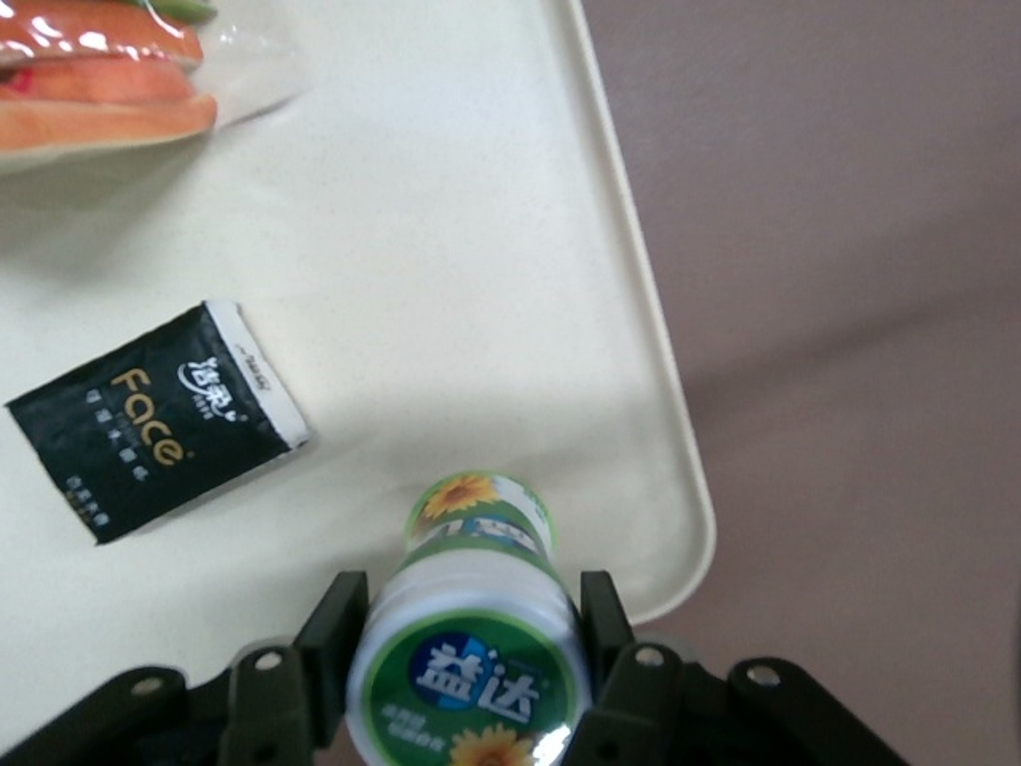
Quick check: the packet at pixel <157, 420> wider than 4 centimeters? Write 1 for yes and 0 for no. 1
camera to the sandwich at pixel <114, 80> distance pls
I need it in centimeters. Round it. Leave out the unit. 16
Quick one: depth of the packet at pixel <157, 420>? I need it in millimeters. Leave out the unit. 189
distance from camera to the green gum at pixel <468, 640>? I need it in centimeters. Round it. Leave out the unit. 13
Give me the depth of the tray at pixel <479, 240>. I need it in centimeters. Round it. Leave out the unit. 21
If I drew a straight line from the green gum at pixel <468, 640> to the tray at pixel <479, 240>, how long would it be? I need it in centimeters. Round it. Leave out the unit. 13
